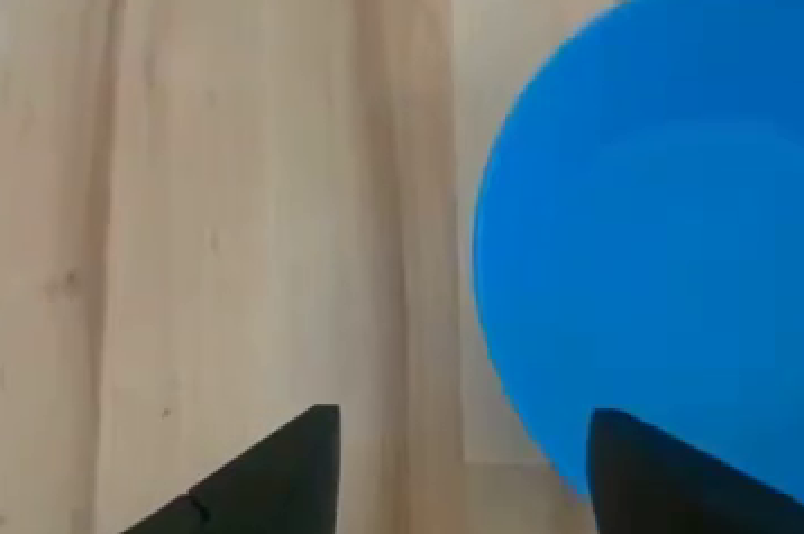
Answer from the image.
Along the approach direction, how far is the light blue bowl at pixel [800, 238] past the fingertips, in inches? About 3.2 inches
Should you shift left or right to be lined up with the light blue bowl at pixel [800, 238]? Right
